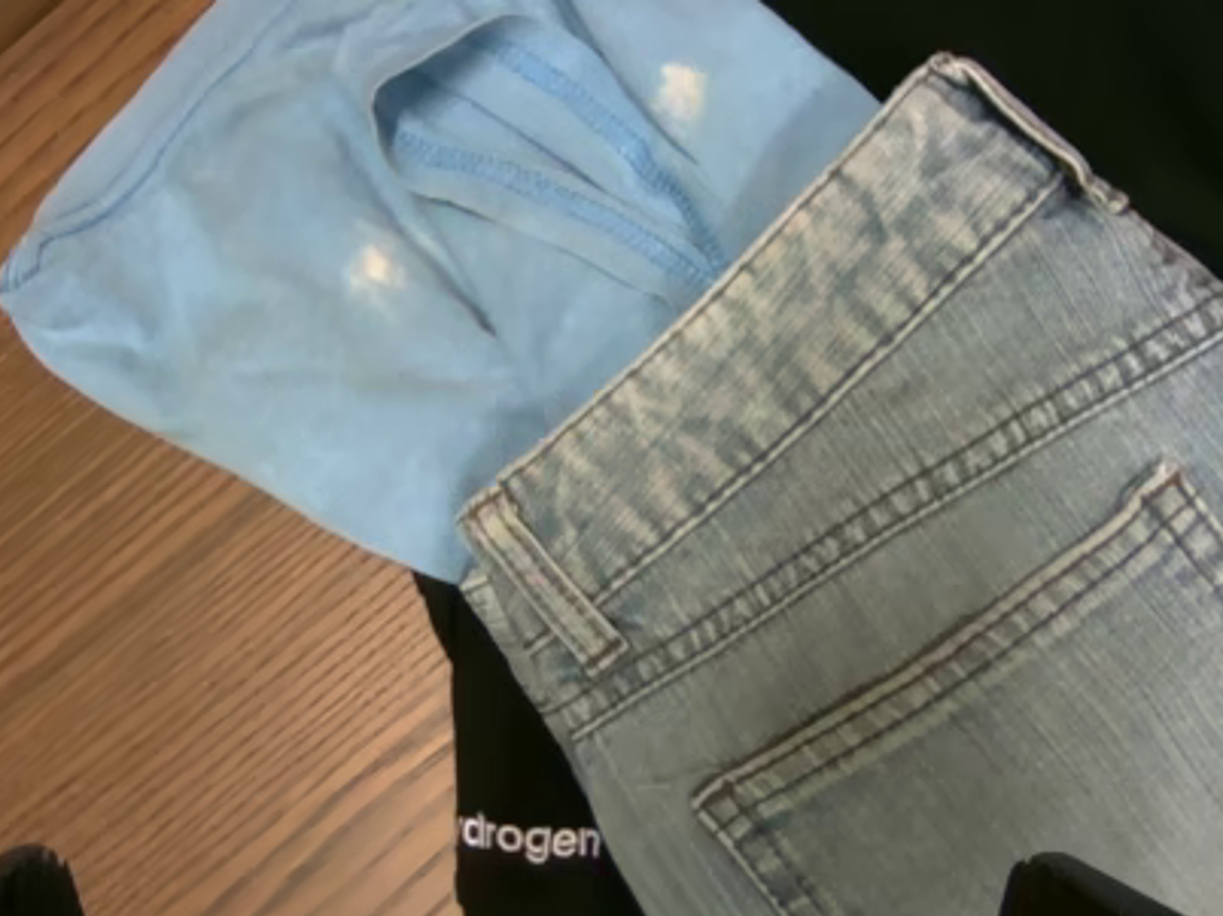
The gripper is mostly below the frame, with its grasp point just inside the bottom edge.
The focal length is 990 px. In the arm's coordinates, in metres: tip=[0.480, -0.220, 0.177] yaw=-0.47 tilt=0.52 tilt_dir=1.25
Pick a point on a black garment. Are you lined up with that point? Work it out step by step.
Black garment: pixel (549, 902)
Going straight down, the gripper lands at: (589, 739)
Offset right in the image ≈ -0.011 m
Offset up in the image ≈ -0.044 m
Image right, in the arm's axes = (cos(yaw), sin(yaw)) = (cos(-0.47), sin(-0.47)) = (0.892, -0.453)
Image up, in the arm's axes = (-sin(yaw), cos(yaw)) = (0.453, 0.892)
Move = offset right * image right + offset up * image up = -0.011 * (0.892, -0.453) + (-0.044) * (0.453, 0.892) = (-0.030, -0.034) m
New position = tip + move = (0.480, -0.220) + (-0.030, -0.034) = (0.450, -0.254) m
Distance to move = sqrt((-0.030)^2 + (-0.034)^2) = 0.045 m
Lined up (within 0.02 m)? 0.045 >= 0.02, so no
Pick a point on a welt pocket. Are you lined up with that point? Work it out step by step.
Welt pocket: pixel (1124, 728)
Going straight down, the gripper lands at: (589, 739)
Offset right in the image ≈ 0.119 m
Offset up in the image ≈ 0.006 m
Image right, in the arm's axes = (cos(yaw), sin(yaw)) = (cos(-0.47), sin(-0.47)) = (0.892, -0.453)
Image up, in the arm's axes = (-sin(yaw), cos(yaw)) = (0.453, 0.892)
Move = offset right * image right + offset up * image up = 0.119 * (0.892, -0.453) + 0.006 * (0.453, 0.892) = (0.109, -0.049) m
New position = tip + move = (0.480, -0.220) + (0.109, -0.049) = (0.589, -0.269) m
Distance to move = sqrt(0.109^2 + (-0.049)^2) = 0.120 m
Lined up (within 0.02 m)? 0.120 >= 0.02, so no
